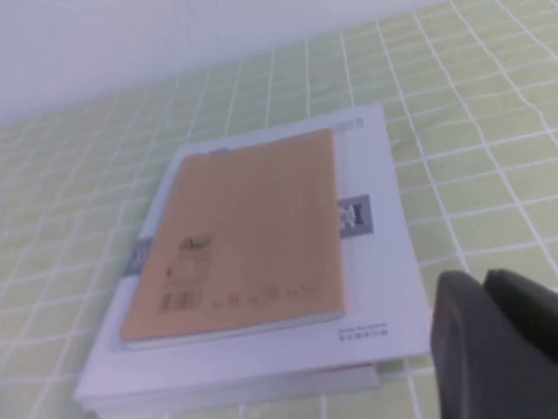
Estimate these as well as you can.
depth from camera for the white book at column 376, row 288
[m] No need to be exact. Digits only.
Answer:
0.30
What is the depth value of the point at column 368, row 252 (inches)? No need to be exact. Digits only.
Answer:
13
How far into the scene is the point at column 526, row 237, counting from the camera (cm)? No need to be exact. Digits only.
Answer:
32
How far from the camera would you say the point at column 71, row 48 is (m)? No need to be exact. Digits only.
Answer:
0.72
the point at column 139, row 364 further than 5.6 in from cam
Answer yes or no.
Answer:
Yes.
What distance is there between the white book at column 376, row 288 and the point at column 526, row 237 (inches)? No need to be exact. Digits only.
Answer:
4
